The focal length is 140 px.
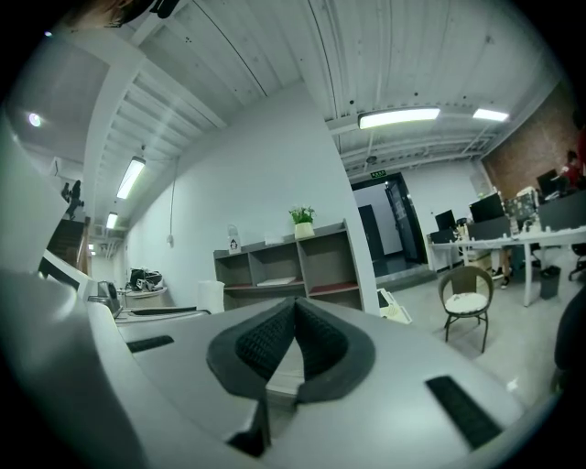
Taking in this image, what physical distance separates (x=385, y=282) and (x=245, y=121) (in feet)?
12.348

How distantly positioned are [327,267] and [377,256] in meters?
3.733

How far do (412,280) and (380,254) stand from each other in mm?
1264

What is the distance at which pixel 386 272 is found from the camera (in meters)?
2.903

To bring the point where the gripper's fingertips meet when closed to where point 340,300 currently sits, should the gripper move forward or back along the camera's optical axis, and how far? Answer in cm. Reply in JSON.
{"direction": "forward", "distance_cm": 58.7}

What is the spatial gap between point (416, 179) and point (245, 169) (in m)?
3.910

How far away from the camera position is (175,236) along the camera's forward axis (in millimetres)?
1301

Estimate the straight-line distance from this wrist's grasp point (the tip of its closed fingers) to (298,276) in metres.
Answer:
0.713

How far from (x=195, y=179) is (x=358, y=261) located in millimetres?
1697

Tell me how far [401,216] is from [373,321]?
4232 mm

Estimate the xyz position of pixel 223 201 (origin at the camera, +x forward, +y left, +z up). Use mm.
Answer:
(1054, 580, 246)

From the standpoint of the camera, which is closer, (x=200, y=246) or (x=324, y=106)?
(x=200, y=246)

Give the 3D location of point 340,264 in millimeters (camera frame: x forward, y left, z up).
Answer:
(714, -247, -175)

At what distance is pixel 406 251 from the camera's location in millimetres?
3217

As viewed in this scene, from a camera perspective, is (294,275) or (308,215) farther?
(294,275)

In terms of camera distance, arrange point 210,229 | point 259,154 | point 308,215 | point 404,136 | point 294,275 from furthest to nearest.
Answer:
point 404,136 > point 210,229 > point 259,154 > point 294,275 > point 308,215

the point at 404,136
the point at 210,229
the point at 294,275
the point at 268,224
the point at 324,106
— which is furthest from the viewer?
the point at 404,136

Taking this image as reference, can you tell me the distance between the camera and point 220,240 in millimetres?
1023

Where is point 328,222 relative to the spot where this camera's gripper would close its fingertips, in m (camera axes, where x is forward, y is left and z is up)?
(0.659, -0.199, 0.108)

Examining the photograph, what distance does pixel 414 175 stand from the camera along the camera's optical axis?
2.695 meters

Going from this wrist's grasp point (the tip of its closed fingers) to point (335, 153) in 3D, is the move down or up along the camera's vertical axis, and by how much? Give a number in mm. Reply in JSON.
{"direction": "up", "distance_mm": 555}

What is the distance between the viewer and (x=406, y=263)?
3.054m

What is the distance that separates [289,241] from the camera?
0.696 meters

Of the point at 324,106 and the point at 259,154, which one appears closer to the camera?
the point at 259,154

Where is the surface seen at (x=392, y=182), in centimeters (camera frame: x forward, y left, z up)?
(321.0, -268.6, 134.7)

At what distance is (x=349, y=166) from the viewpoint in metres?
2.797

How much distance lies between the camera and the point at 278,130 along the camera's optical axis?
3.164 feet
